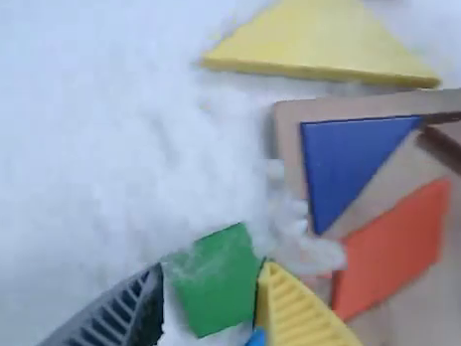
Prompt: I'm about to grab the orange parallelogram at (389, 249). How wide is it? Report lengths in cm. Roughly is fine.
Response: 3 cm

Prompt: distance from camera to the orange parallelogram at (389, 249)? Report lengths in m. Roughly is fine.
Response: 0.17 m

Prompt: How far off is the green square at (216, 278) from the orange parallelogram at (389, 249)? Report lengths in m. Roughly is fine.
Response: 0.07 m

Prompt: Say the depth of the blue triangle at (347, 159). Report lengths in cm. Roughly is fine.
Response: 17 cm

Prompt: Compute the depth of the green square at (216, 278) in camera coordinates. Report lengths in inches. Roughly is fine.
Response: 7 in

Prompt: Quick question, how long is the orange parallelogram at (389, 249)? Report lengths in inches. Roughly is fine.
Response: 2 in

